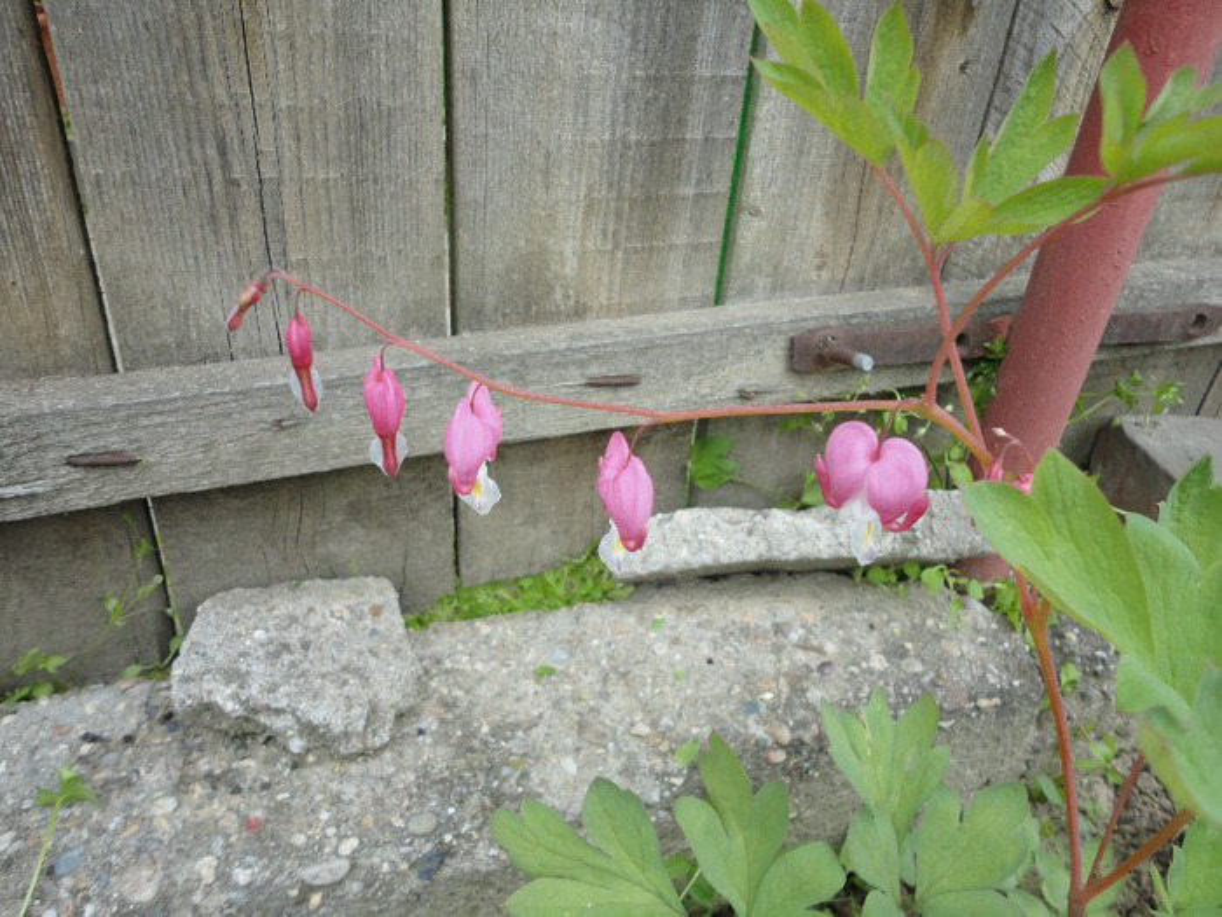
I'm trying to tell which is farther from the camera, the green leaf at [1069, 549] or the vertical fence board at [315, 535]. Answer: Looking at the green leaf at [1069, 549] and the vertical fence board at [315, 535], the one further back is the vertical fence board.
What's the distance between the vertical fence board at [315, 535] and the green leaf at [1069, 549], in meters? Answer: The distance of the vertical fence board at [315, 535] from the green leaf at [1069, 549] is about 0.367 m.
